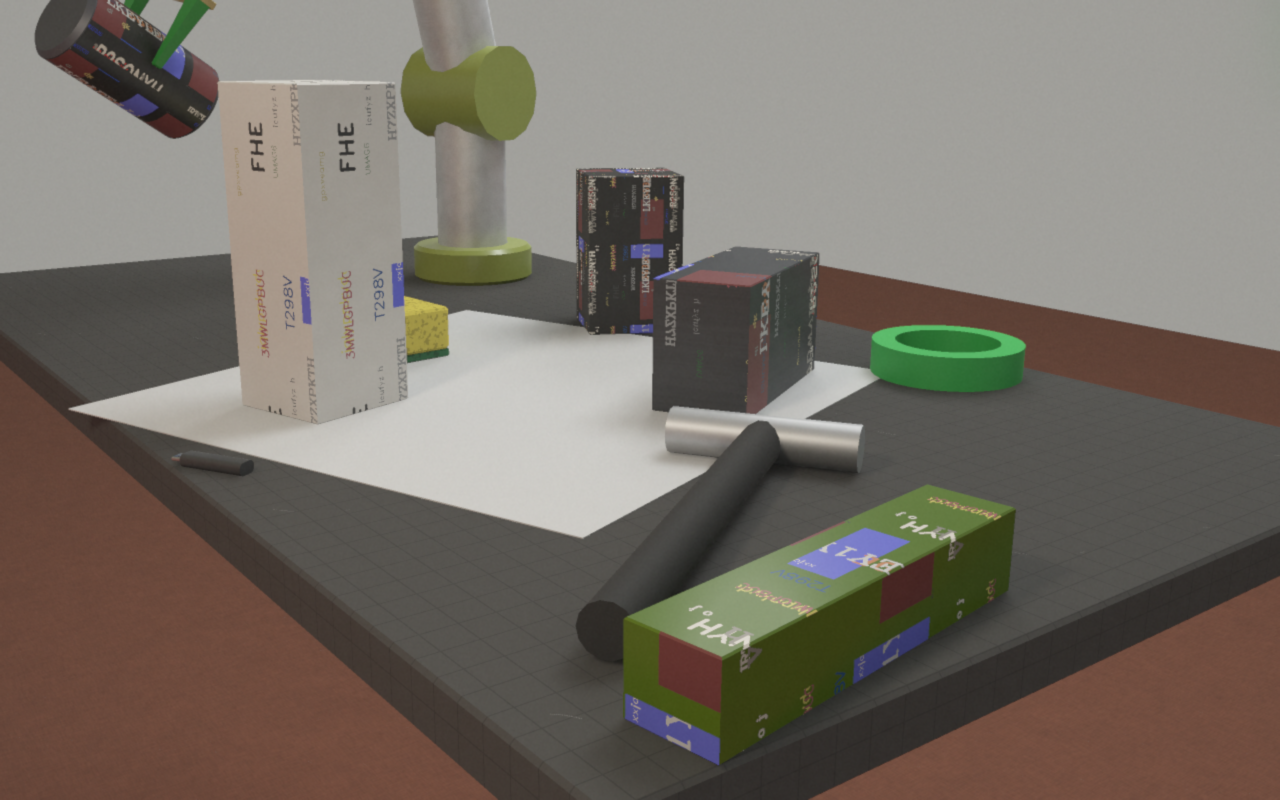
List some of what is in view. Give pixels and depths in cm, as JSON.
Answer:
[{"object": "plug", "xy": [215, 463], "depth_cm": 68.9}]

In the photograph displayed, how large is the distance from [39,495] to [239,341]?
2.733 meters

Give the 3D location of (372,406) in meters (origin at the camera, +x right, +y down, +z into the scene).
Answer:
(-0.173, 0.004, 0.815)

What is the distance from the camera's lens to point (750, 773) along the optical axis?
0.419 m

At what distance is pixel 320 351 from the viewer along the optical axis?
2.532 feet

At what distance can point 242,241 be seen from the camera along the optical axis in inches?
30.90

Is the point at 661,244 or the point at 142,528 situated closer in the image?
the point at 661,244

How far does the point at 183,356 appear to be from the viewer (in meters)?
0.954

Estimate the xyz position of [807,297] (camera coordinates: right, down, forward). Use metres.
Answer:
(0.118, -0.072, 0.889)

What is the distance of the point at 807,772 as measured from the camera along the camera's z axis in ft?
1.436

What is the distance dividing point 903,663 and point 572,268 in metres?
0.929

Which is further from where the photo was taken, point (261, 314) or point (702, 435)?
point (261, 314)

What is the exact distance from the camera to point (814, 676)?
443 millimetres

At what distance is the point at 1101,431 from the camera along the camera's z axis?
0.784 meters

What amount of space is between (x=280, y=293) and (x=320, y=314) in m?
0.030

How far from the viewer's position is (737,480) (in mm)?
620

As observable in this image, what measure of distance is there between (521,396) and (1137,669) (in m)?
1.878

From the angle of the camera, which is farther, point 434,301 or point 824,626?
point 434,301
